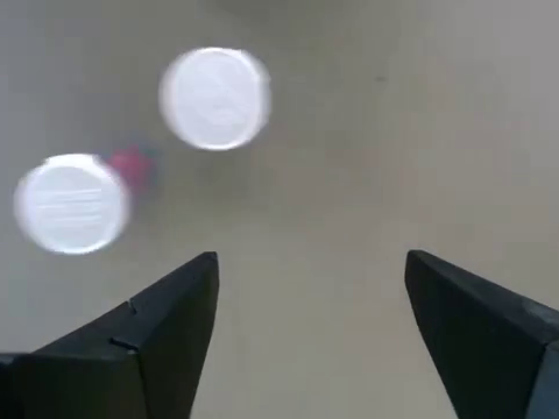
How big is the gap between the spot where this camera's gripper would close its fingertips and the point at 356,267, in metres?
0.082

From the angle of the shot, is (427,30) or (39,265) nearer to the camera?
(427,30)

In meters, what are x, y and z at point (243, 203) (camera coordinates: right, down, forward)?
(-0.016, -0.003, 0.173)

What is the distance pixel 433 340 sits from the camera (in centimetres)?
9.3

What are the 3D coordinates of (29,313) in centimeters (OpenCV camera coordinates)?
(-12.0, 5.0, 18.3)

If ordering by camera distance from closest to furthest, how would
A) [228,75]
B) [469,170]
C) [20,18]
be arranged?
[228,75] → [20,18] → [469,170]

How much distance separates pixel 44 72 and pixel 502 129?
198mm

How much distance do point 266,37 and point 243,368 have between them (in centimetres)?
16.1

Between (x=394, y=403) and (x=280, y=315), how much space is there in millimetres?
89

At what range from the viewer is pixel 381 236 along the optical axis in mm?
182

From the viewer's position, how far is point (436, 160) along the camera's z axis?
17.2 centimetres

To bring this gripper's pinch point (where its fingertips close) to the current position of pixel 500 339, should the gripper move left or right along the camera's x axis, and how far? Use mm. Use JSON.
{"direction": "right", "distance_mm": 29}

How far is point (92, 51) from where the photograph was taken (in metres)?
0.151

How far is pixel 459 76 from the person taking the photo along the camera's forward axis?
0.161 meters

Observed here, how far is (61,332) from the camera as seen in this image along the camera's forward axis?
0.188 metres

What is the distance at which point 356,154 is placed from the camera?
0.169m

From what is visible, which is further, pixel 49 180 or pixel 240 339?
pixel 240 339

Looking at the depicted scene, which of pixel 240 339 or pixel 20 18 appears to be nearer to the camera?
pixel 20 18

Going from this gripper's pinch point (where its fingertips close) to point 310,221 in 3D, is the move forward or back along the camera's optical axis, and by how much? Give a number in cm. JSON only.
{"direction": "forward", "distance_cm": 6.9}

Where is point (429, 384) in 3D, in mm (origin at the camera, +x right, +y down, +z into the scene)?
(84, 99, 211)

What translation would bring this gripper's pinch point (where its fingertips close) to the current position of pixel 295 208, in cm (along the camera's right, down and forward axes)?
(-0.5, -1.8, 6.6)

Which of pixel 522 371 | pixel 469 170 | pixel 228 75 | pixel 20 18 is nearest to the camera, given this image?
pixel 522 371

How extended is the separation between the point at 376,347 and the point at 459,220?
0.079 meters

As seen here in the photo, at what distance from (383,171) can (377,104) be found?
30 millimetres

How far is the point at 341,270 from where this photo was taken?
0.611 ft

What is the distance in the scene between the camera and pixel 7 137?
0.159 meters

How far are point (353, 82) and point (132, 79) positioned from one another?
0.092 meters
